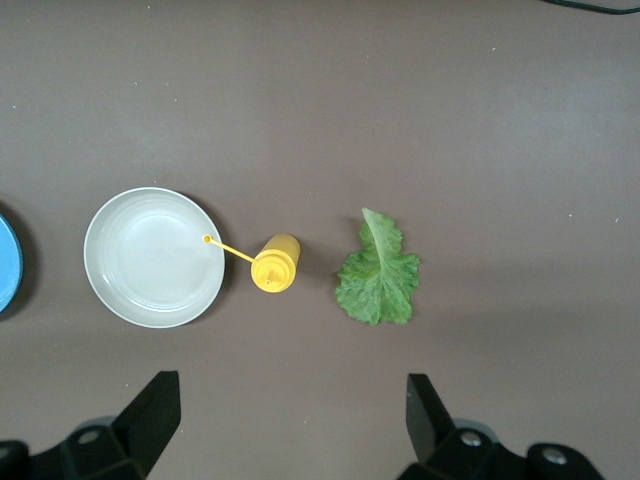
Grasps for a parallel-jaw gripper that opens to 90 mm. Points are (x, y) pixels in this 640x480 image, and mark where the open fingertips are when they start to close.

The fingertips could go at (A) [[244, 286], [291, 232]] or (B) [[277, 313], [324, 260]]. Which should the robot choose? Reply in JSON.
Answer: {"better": "A", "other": "slips"}

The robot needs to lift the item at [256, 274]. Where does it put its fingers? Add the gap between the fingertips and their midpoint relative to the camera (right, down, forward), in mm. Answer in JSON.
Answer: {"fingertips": [[248, 246], [300, 284]], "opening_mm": 71, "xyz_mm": [-52, 27, 428]}

